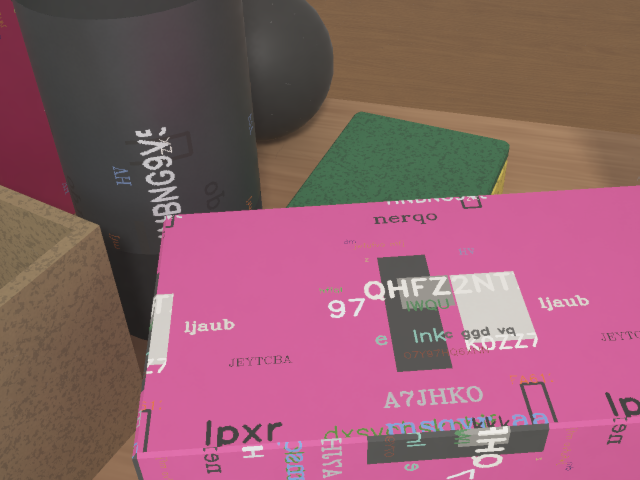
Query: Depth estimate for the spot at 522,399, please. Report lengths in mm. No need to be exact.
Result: ~152 mm
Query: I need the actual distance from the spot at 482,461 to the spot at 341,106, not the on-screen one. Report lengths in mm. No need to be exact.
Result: ~244 mm
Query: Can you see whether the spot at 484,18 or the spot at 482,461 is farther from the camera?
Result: The spot at 484,18
